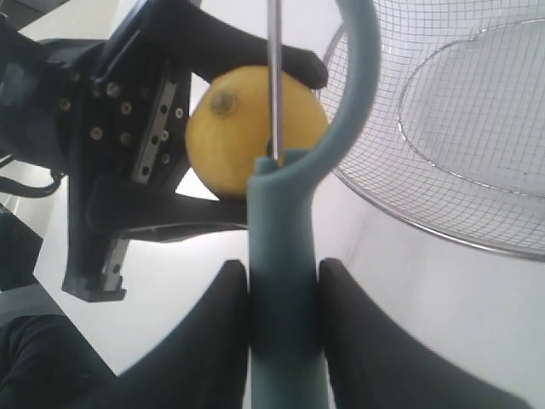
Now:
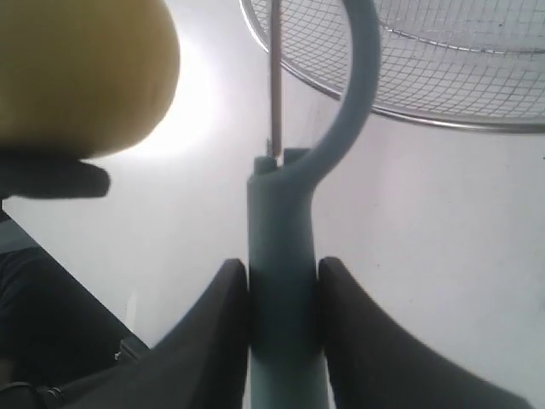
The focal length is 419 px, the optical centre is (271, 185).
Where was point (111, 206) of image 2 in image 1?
[152, 282]
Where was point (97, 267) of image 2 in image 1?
[125, 341]
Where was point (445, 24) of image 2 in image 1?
[479, 167]
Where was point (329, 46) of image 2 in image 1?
[380, 170]
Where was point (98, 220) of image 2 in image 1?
[135, 294]
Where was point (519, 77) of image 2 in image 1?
[540, 216]
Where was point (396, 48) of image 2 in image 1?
[437, 179]
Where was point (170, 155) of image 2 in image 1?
[220, 241]
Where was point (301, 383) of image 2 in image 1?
moved
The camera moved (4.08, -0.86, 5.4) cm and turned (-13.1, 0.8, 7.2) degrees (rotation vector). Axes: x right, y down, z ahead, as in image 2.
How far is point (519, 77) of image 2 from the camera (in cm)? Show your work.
Same point in image 1: (540, 216)
Lens distortion: small
Corrected for the turn = (540, 216) rotated by (13.1, -0.8, -7.2) degrees = (532, 86)
Disparity in x = 532 - 519 = 13 px
Pixels from centre = 532 - 271 = 261 px
Depth = (focal length * move right - pixels from centre * move ahead) / disparity = (419 * 4.08 - 261 * 5.4) / 13 = (1709.52 - 1409.4) / 13 = 300.12 / 13 = 23.1 cm
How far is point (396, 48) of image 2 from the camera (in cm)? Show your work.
Same point in image 1: (437, 179)
Lens distortion: small
Corrected for the turn = (437, 179) rotated by (13.1, -0.8, -7.2) degrees = (428, 60)
Disparity in x = 428 - 396 = 32 px
Pixels from centre = 428 - 271 = 157 px
Depth = (focal length * move right - pixels from centre * move ahead) / disparity = (419 * 4.08 - 157 * 5.4) / 32 = (1709.52 - 847.8) / 32 = 861.72 / 32 = 26.9 cm
